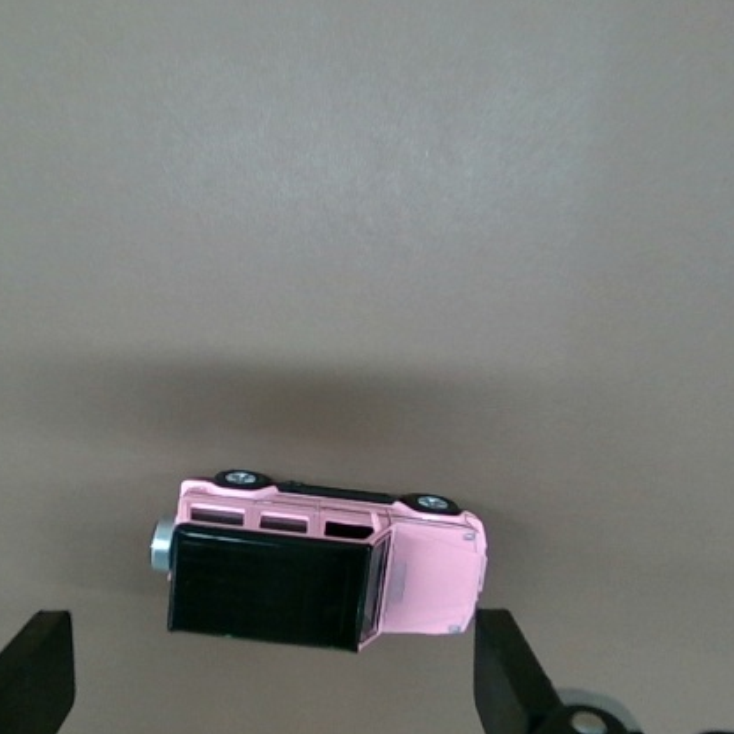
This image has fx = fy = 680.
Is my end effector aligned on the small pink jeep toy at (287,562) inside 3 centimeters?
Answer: Yes
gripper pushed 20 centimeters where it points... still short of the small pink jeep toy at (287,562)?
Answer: No
